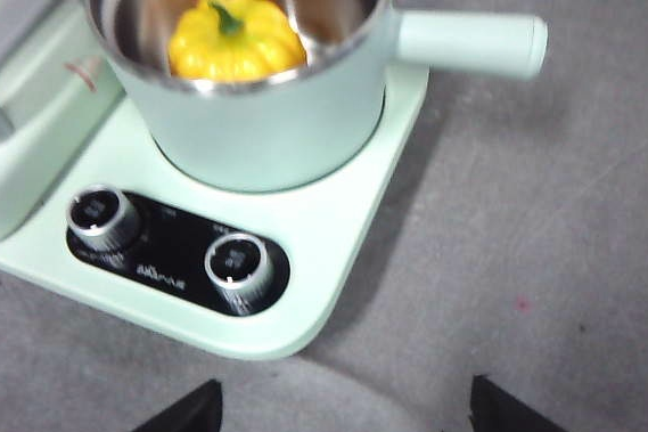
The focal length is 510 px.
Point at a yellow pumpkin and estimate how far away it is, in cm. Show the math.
Location: (235, 42)
Endpoints: (170, 42), (300, 42)
Apparent size = 300 - 170 = 130 px
Actual size: about 7.4 cm
Depth = focal length * actual size / apparent size = 510 * 7.4 / 130 = 29.0 cm
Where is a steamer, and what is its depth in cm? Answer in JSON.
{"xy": [269, 120], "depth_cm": 25.1}
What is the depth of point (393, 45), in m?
0.28
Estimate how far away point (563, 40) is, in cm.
42.4
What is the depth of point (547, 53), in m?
0.42
